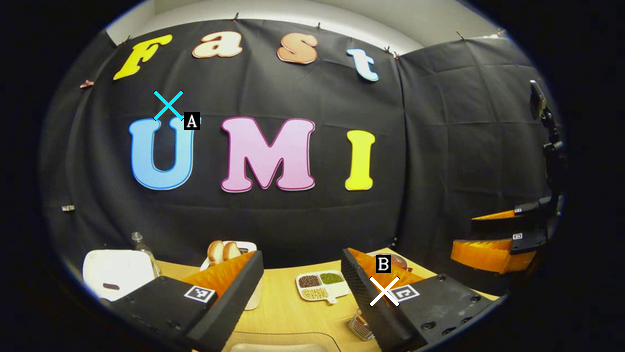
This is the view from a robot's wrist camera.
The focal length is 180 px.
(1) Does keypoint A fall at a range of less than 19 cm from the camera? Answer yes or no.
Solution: No.
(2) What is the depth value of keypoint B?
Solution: 7.1 cm.
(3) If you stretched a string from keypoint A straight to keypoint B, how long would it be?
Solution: 82.0 cm.
